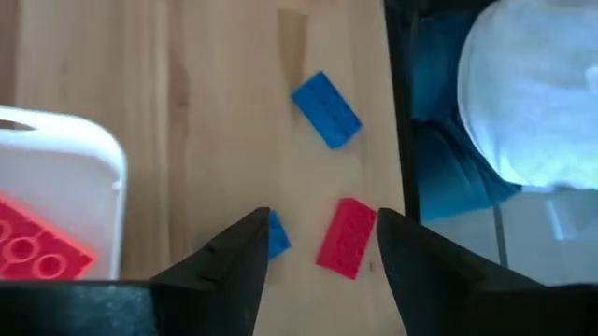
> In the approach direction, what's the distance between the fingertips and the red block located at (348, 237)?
5.3 in
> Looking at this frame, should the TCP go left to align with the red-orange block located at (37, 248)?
yep
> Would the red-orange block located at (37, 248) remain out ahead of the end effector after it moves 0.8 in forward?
yep
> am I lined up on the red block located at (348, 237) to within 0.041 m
nope
